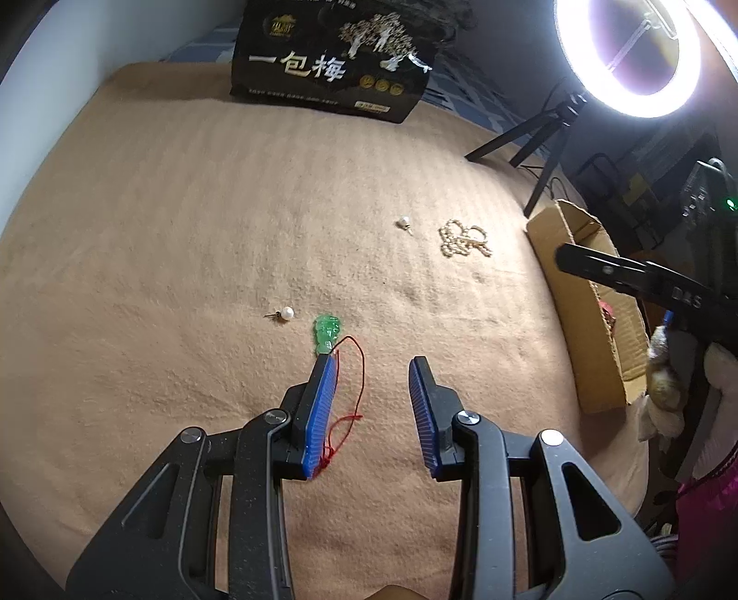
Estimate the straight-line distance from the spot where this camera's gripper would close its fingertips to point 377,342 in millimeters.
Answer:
64

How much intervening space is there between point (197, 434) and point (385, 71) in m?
0.37

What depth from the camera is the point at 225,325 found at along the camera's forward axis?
16.1cm

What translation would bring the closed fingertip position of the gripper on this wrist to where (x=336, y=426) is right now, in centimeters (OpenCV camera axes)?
(-2.0, 4.8, 2.9)

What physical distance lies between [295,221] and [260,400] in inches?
5.31

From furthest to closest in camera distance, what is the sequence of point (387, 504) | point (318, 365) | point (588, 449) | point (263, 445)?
point (588, 449), point (387, 504), point (318, 365), point (263, 445)

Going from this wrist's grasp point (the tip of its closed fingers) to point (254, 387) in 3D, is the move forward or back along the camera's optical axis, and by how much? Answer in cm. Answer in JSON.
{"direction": "forward", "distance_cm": 2.2}

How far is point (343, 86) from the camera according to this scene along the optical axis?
270 millimetres

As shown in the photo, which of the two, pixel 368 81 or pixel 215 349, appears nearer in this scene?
pixel 215 349

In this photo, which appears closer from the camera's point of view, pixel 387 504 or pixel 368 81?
pixel 387 504

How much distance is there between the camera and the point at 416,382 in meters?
0.10

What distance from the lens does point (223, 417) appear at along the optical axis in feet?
0.45

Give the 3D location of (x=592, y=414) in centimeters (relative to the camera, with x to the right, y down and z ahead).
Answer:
(27.3, 15.2, 24.4)

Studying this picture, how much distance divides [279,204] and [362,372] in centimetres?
14.4

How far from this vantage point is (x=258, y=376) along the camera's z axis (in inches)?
6.15

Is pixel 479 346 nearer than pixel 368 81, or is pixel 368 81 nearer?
pixel 479 346

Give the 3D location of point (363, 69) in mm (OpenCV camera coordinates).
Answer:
(-7, -260, 258)

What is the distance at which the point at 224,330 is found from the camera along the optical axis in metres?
0.16

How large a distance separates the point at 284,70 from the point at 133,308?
0.914 feet

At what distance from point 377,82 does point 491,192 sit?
0.21m

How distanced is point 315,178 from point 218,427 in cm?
21.3

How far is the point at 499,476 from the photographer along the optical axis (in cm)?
5.2

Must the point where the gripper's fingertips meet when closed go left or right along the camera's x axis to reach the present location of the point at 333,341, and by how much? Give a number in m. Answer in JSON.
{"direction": "left", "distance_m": 0.024}

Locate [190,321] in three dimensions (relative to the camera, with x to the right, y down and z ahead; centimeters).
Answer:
(-11.3, 1.9, 15.3)

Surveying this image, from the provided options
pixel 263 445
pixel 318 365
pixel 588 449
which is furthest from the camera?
pixel 588 449

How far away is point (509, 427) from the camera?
0.20 metres

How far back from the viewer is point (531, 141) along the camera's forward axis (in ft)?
1.18
